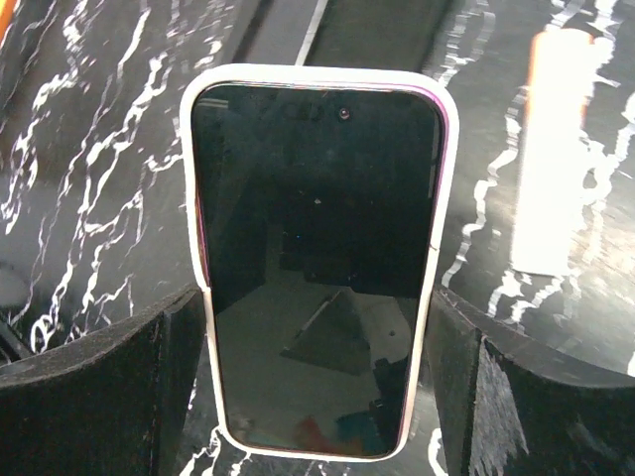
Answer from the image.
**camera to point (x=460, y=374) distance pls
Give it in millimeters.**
Looks like 102mm.

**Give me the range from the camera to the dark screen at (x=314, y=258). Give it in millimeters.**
132mm, roughly.

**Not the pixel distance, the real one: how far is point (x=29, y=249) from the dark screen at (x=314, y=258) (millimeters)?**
Somewhere around 387mm.

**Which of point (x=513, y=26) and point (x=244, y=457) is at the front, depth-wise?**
Point (x=513, y=26) is nearer.

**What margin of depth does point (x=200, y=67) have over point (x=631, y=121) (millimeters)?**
Point (x=200, y=67) is 133mm farther back.

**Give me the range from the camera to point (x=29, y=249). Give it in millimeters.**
That's 412mm.

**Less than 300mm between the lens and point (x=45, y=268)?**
Nope

